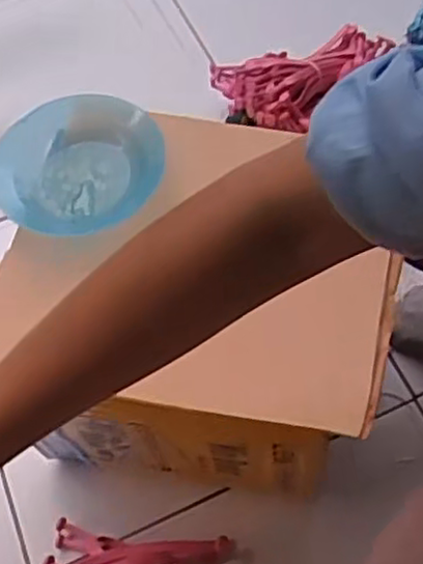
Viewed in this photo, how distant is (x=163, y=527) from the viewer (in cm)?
66.5

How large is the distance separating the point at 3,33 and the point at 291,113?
1.744ft

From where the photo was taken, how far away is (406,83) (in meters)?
0.26

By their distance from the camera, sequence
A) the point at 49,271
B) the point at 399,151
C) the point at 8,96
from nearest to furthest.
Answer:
the point at 399,151, the point at 49,271, the point at 8,96

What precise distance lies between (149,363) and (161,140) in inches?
9.36

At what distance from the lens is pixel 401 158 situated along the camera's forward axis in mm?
264

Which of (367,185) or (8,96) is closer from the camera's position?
(367,185)

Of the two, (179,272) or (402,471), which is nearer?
(179,272)

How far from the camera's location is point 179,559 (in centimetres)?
63.1

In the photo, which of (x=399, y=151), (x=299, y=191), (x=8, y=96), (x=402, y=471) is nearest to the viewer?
(x=399, y=151)

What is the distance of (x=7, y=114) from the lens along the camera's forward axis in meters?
1.25

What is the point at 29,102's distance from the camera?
1.24 meters

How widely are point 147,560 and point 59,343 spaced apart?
367mm

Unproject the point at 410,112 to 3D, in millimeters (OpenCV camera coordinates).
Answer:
(74, -63, 261)

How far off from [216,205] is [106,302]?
6.5cm

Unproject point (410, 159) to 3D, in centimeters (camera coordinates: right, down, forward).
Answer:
(7.4, -4.6, 26.3)

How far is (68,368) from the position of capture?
0.33 metres

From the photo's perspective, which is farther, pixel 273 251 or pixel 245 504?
pixel 245 504

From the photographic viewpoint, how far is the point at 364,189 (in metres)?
0.28

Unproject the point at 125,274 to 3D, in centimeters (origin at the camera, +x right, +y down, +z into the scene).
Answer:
(-3.8, -0.3, 32.4)

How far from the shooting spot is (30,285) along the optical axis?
542 mm

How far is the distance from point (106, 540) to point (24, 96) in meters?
0.81

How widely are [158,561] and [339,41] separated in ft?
1.94
